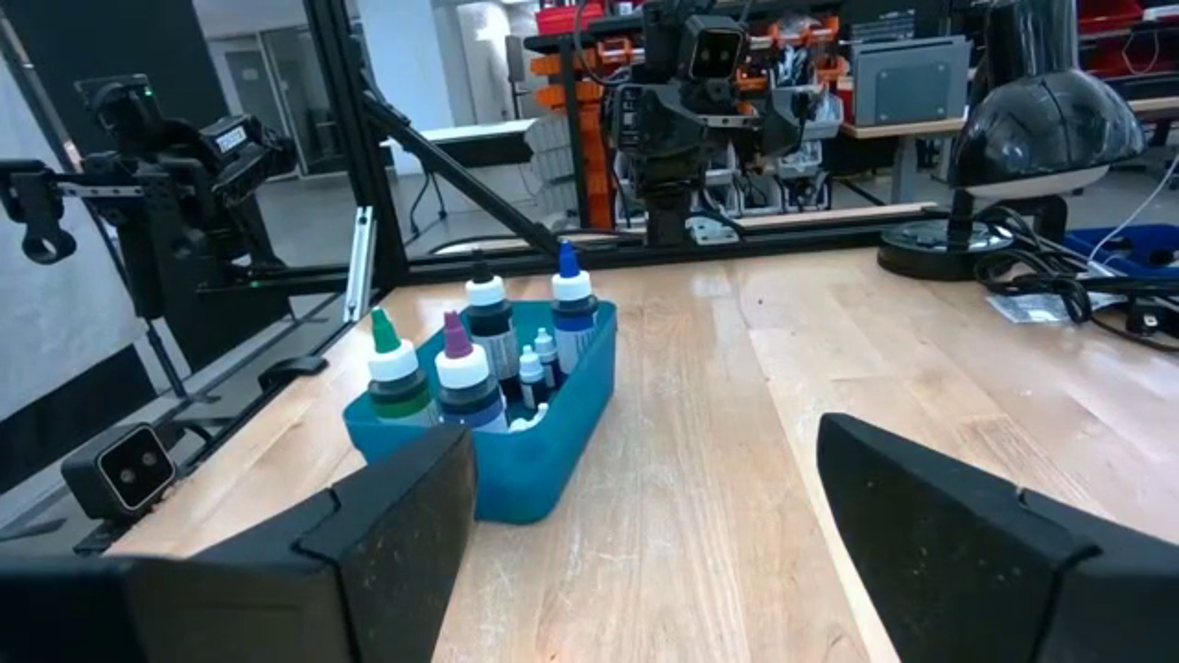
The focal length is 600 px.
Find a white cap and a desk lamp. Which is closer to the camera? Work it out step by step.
White cap: pixel (465, 371), depth ≈ 32.6 cm
Desk lamp: pixel (1050, 129), depth ≈ 44.6 cm
Depths: 32.6 < 44.6
Closer: white cap
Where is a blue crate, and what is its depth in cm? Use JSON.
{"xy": [525, 459], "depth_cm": 31.9}
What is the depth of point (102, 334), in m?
2.186
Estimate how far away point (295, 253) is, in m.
3.314
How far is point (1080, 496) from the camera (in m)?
0.312
